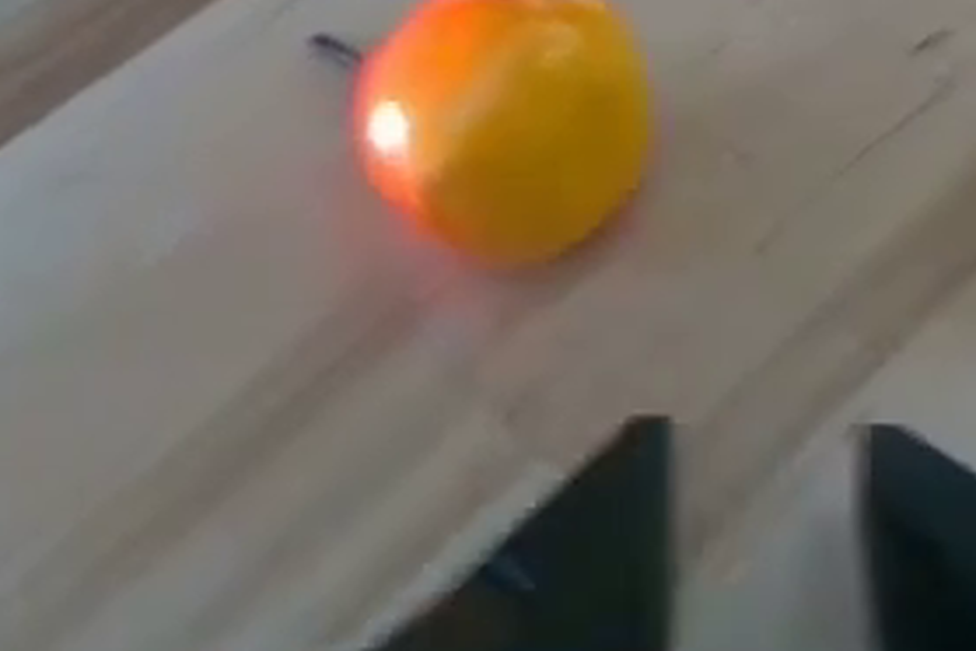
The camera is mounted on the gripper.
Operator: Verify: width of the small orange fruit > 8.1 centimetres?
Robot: no
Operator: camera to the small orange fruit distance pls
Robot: About 12.3 centimetres.
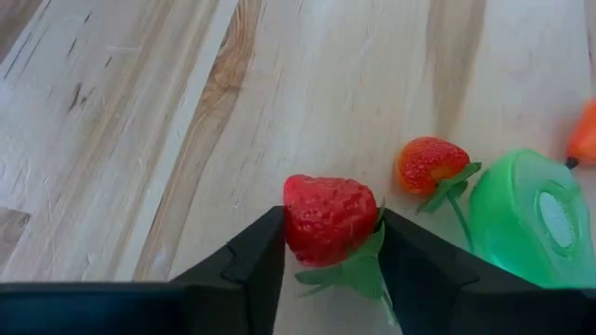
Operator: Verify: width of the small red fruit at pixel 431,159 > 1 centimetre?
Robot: yes
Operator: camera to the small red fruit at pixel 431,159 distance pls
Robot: About 11.6 centimetres.
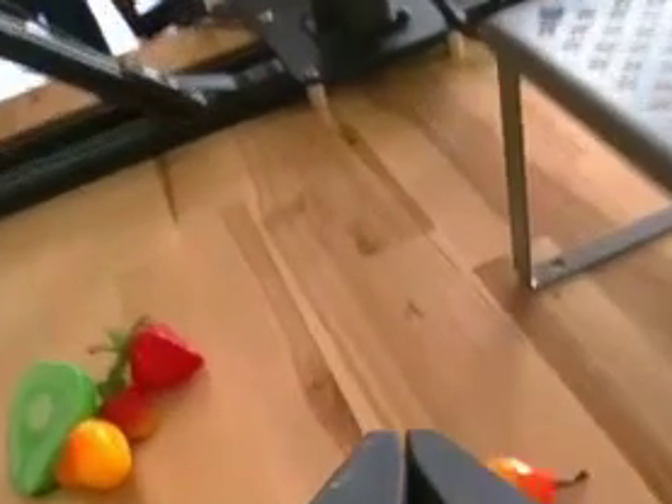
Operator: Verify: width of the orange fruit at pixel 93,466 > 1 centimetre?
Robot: yes
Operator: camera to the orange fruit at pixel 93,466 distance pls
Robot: About 34.0 centimetres.
